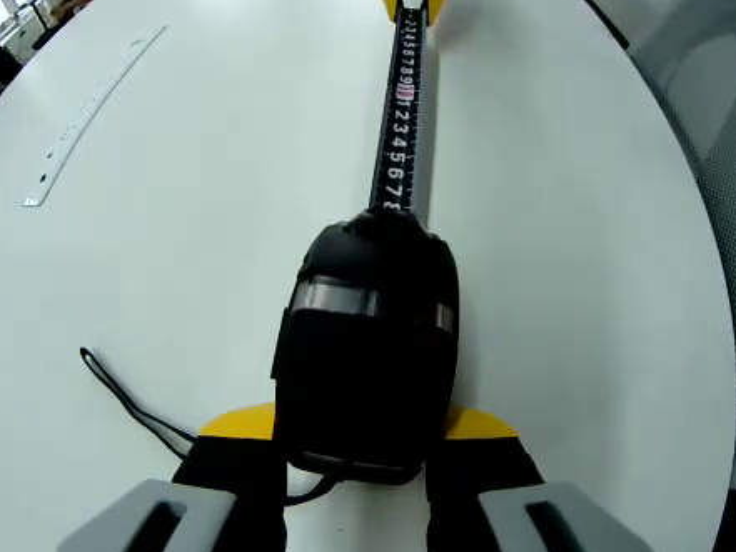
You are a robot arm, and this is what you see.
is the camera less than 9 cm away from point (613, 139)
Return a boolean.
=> False
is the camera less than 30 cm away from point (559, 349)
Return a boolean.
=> True
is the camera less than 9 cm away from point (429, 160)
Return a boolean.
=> False
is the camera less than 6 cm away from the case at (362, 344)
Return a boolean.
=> False
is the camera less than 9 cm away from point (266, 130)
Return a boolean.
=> False
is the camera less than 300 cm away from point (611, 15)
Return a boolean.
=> True
